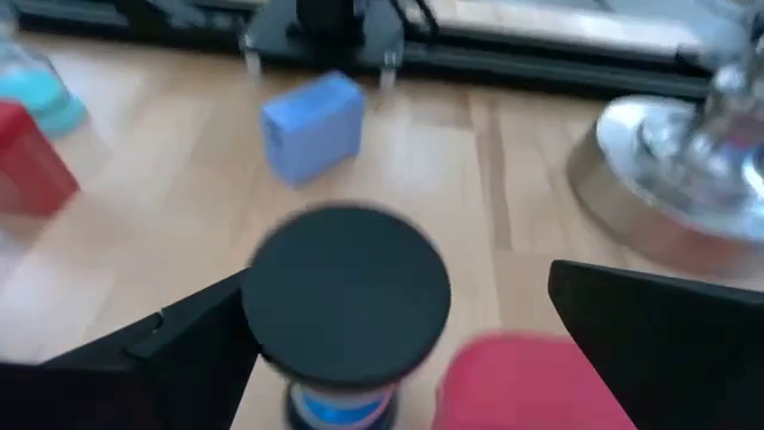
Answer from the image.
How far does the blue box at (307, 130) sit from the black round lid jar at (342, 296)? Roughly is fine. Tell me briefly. Looks like 145 millimetres.
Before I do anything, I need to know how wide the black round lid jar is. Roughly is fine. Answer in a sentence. It's about 45 millimetres across.
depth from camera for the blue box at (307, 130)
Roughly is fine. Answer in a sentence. I'd estimate 211 millimetres.
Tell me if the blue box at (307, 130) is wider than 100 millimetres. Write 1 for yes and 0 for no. 0
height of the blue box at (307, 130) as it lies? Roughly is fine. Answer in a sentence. I'd say 50 millimetres.
